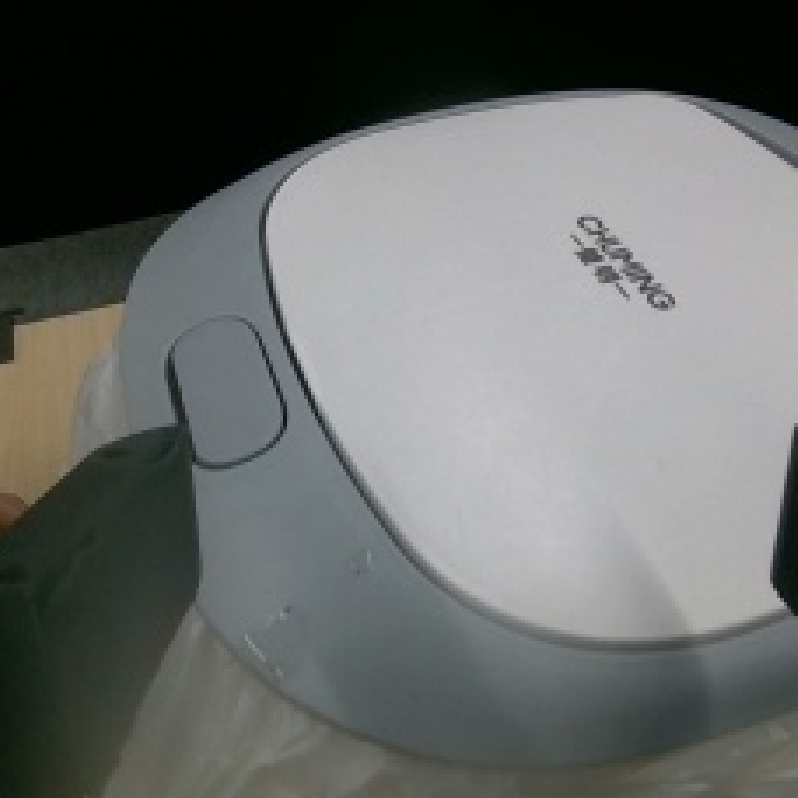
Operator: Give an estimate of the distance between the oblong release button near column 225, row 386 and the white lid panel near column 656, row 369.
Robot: They're about 4 in apart.
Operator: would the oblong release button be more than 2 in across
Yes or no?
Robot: No.
